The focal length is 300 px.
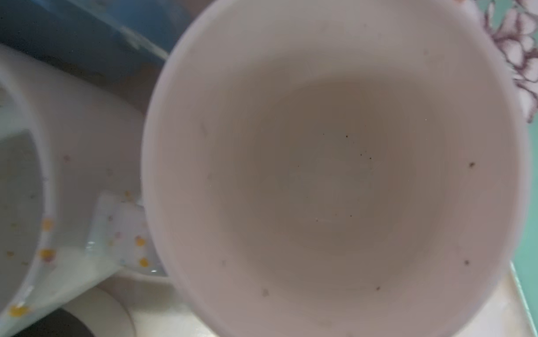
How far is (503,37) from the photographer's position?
0.157 meters

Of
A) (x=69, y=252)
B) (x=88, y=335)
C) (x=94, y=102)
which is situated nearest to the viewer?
(x=69, y=252)

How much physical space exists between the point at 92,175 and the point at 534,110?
0.732 ft

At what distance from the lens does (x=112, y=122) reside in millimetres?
124

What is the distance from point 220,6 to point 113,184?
0.226 feet

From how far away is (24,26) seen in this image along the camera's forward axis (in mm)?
112

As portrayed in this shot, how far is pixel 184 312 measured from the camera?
18.1 centimetres

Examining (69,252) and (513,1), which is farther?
(513,1)

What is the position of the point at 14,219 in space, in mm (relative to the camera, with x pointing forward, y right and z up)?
(172, -123, -24)

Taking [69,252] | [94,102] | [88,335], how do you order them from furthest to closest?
[88,335] → [94,102] → [69,252]

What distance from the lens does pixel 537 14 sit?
6.07 inches

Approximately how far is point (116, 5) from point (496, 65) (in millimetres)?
94

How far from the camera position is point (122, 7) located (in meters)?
0.086

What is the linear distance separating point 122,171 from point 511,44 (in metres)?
0.213

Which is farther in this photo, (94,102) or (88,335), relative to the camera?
(88,335)

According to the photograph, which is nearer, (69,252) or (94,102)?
(69,252)

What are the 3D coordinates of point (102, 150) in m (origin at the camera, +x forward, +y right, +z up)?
(0.109, -0.053, 0.006)

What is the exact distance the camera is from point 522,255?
15.6 centimetres

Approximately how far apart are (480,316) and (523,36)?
164 mm

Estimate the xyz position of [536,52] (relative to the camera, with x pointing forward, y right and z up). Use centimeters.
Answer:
(15.4, 16.3, 6.6)

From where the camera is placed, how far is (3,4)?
0.101 m

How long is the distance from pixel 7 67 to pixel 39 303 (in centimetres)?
5.9

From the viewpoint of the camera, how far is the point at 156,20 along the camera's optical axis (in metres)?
0.095
